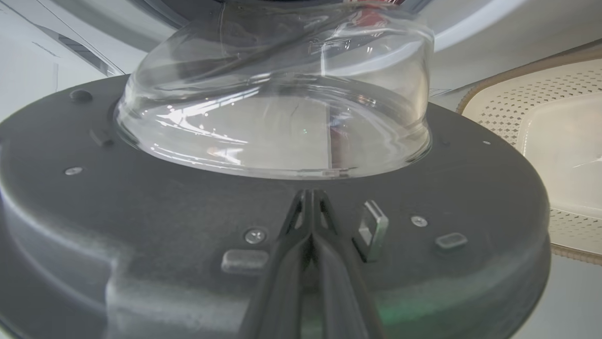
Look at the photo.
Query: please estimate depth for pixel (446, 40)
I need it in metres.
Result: 0.293
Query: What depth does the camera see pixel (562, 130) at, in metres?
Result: 0.343
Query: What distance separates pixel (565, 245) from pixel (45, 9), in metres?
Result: 0.670
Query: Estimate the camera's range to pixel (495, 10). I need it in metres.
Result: 0.236
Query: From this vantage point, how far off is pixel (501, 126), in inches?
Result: 15.0
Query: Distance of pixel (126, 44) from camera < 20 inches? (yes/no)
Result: yes
